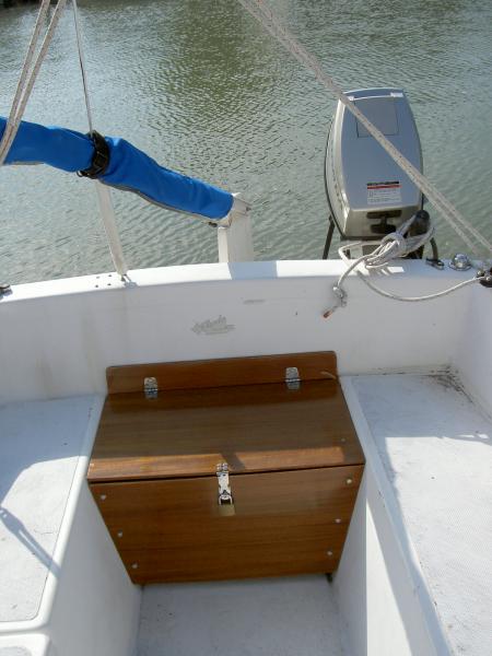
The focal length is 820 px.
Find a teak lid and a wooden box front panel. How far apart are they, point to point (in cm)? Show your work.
Teak lid: at (224, 420), depth ≈ 188.3 cm
Wooden box front panel: at (224, 537), depth ≈ 189.3 cm
Difference across the image ≈ 27.2 cm
Depth difference = 189.3 - 188.3 = 1.0 cm
Total distance = √(difference across the image² + depth difference²) = √(27.2² + 1.0²) = 27.2 cm
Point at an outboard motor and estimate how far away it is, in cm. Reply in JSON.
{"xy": [372, 167], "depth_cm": 218.4}
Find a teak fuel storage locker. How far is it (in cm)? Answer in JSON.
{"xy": [227, 468], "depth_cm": 175.0}
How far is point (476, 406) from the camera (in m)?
1.880
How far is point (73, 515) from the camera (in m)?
1.659
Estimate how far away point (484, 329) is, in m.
1.860
